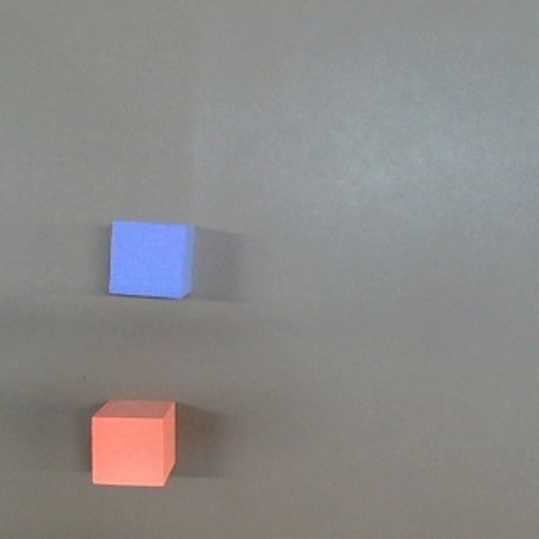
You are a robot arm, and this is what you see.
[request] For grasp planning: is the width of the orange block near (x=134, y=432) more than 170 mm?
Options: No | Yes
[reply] No
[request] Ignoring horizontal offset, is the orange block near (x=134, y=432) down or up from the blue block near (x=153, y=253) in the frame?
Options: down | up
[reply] down
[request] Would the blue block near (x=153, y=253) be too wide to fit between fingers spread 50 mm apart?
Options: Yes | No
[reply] Yes
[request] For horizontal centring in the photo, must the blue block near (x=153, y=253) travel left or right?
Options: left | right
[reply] right
